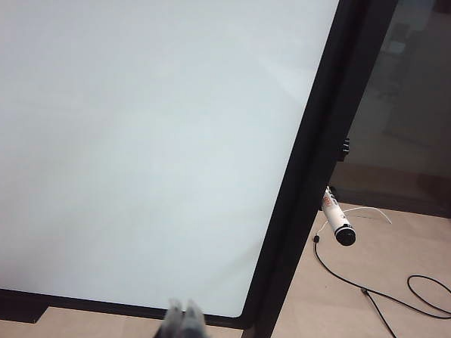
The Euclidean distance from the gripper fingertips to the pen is 22.6 centimeters.
